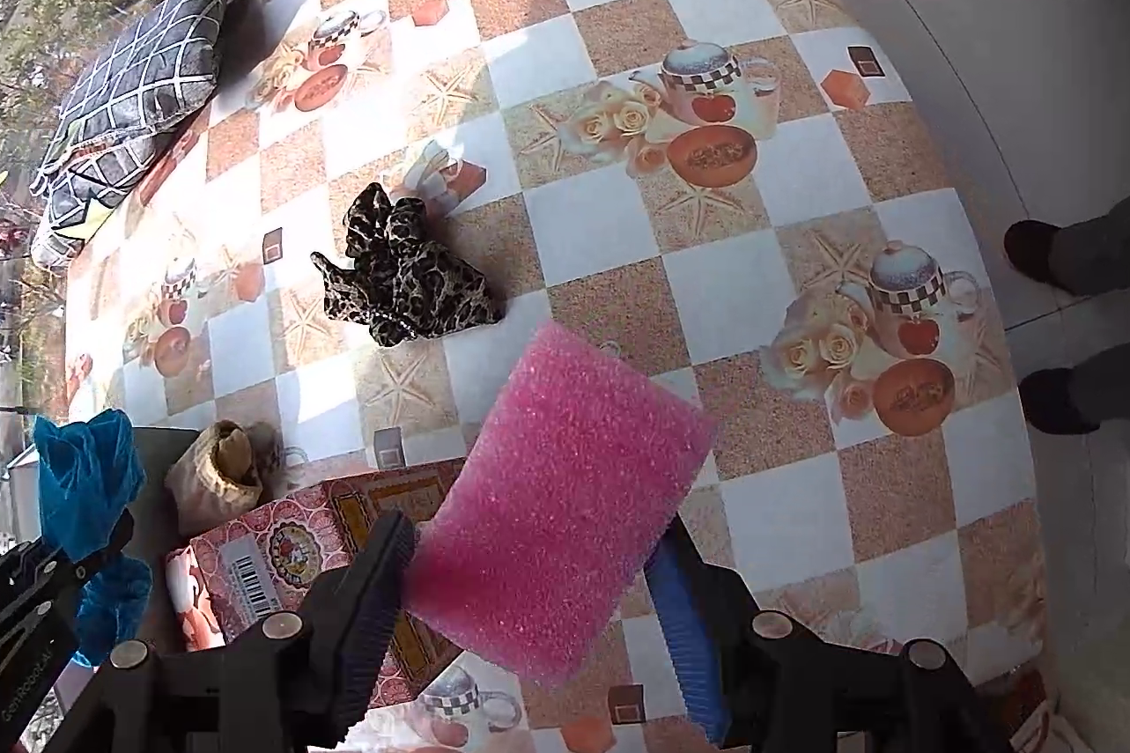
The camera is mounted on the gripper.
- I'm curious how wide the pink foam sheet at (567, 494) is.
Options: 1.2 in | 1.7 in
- 1.7 in
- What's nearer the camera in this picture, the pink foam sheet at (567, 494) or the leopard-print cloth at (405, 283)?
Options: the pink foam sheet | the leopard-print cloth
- the pink foam sheet
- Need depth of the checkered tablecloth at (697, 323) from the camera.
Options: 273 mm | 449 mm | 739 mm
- 273 mm
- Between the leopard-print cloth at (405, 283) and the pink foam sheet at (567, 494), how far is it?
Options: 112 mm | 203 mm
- 203 mm
